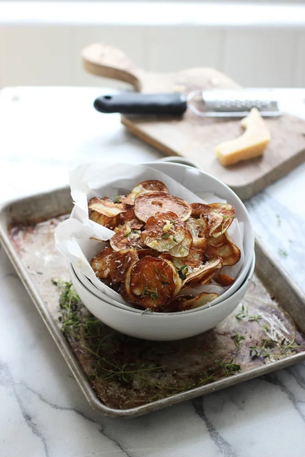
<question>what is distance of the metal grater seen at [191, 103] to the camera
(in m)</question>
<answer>1.271 m</answer>
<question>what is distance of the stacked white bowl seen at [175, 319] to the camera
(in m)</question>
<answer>0.792 m</answer>
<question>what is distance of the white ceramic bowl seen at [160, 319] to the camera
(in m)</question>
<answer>0.790 m</answer>
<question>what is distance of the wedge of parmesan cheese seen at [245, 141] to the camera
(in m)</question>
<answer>1.141 m</answer>
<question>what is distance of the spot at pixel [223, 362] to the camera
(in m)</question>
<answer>0.841 m</answer>
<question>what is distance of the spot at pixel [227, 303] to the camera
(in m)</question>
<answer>0.809 m</answer>
